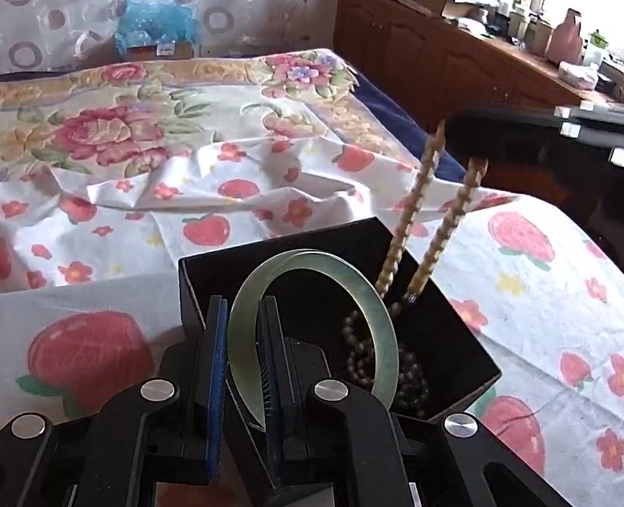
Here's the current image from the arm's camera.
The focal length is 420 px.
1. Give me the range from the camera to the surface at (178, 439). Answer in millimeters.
Roughly 72 mm.
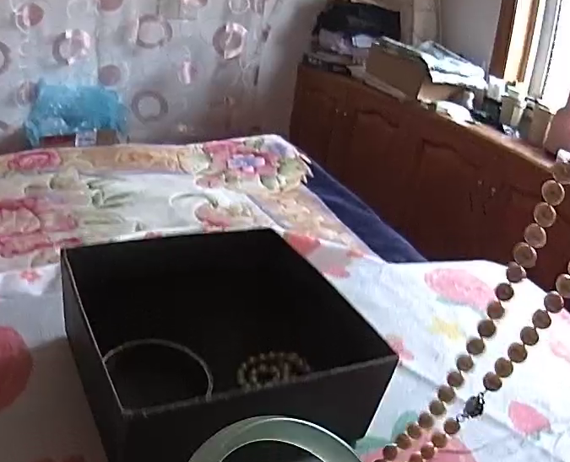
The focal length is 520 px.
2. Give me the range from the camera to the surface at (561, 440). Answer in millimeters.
Roughly 281 mm.
